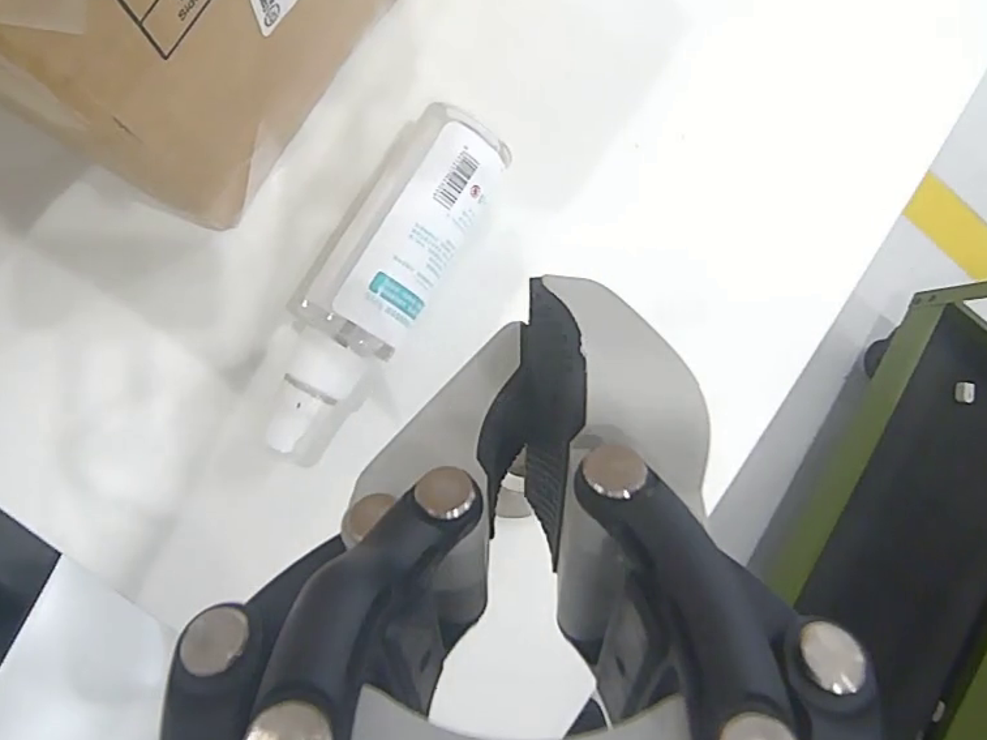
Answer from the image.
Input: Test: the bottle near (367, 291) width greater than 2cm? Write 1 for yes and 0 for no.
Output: 1
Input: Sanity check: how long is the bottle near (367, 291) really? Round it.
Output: 14cm
